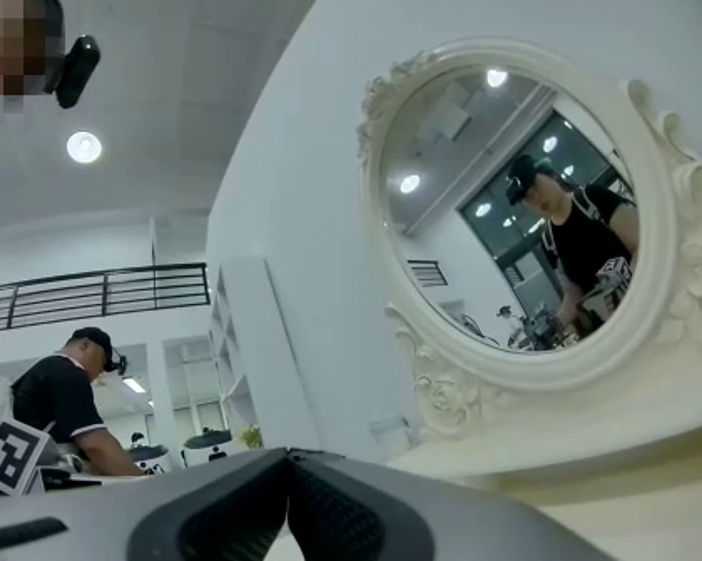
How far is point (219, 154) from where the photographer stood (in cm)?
427.9

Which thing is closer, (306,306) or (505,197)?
(505,197)

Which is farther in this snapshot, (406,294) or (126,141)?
(126,141)

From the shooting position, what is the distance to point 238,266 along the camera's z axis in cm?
128.0

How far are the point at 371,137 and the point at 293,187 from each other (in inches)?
22.07

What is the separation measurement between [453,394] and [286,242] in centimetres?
95.0

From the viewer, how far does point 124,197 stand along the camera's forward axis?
350.2 centimetres

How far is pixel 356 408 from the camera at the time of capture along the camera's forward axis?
0.769 meters

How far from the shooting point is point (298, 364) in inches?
43.66

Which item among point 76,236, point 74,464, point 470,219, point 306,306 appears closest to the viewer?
point 74,464

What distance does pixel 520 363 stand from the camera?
0.370m

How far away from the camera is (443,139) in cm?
52.9

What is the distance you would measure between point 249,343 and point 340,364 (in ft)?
1.574

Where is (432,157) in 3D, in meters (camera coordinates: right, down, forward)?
(0.185, -0.271, 0.555)

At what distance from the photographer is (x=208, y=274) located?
321.4 centimetres

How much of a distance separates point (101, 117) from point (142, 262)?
2.636m

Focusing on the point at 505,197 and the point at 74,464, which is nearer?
the point at 74,464

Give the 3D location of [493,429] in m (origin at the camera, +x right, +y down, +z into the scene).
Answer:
(0.274, 0.256, 0.401)

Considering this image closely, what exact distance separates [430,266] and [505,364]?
0.257 meters

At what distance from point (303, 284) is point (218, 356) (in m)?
1.025

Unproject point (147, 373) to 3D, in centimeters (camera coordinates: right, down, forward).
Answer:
(-240.8, 107.1, 224.8)

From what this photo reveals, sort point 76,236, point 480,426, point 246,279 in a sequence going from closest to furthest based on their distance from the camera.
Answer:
1. point 480,426
2. point 246,279
3. point 76,236

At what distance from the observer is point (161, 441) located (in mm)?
1897
